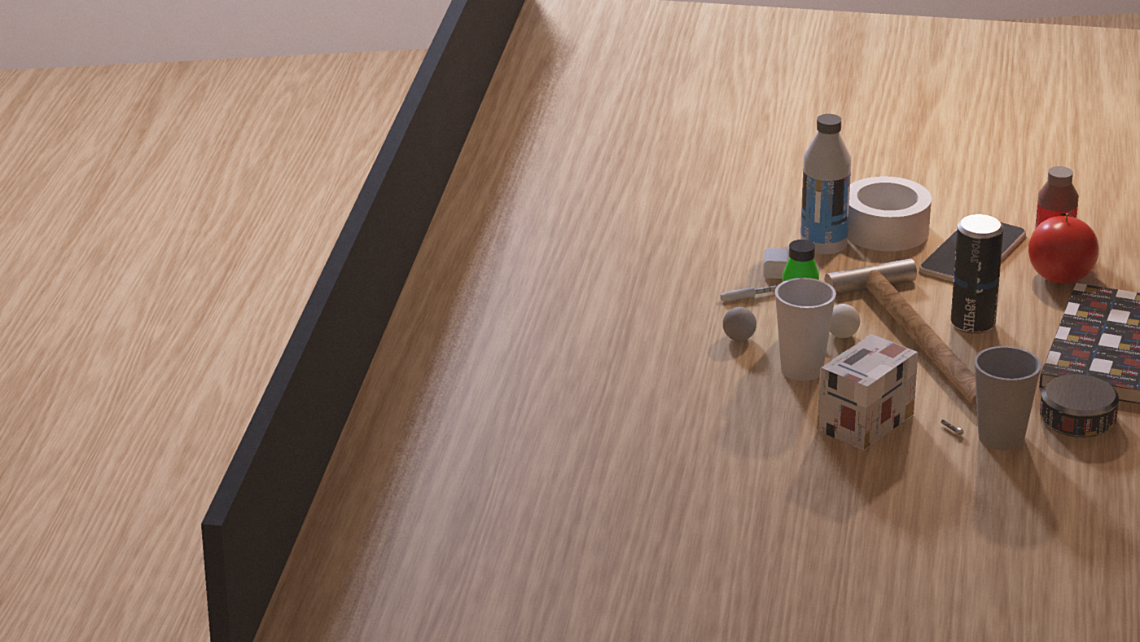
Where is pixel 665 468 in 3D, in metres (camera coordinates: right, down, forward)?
(0.104, 0.160, 3.151)

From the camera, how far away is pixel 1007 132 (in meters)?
3.86

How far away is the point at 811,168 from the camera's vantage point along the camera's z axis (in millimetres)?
3518

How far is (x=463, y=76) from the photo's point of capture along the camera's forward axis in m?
3.79

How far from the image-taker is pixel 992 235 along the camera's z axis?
10.935ft

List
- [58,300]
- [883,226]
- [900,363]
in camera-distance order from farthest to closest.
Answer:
1. [58,300]
2. [883,226]
3. [900,363]

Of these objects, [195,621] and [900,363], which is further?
[195,621]

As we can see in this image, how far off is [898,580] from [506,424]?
19.96 inches

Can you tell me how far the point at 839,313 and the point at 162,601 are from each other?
1.56 m

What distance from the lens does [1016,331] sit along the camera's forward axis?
3403mm

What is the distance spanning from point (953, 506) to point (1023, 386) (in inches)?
6.21

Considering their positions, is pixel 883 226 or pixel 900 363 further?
pixel 883 226

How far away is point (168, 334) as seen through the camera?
17.182 ft

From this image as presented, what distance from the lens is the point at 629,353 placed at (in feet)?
11.03

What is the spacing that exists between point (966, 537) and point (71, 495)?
2.14 meters

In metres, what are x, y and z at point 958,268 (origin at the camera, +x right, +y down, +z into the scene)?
(0.451, -0.061, 3.367)

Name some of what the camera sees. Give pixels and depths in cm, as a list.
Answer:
- box (867,391): 314.2 cm
- cup (1005,394): 313.5 cm

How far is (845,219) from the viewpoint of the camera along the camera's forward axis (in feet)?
11.67
